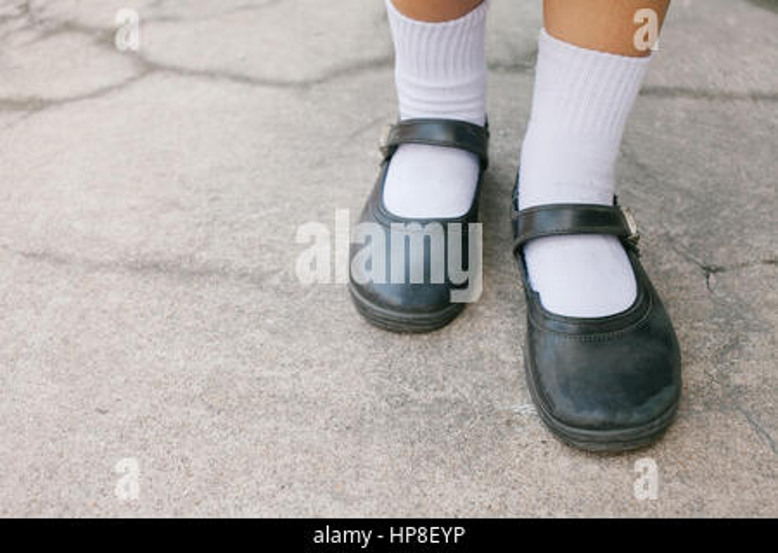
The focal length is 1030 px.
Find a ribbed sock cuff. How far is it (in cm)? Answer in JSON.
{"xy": [585, 88], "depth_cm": 59.3}
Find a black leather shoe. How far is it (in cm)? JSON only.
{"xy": [597, 351], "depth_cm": 57.7}
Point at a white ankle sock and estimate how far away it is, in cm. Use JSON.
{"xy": [578, 173], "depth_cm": 61.6}
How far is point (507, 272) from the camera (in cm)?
68.7
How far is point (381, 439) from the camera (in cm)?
58.5
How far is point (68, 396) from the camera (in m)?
0.614
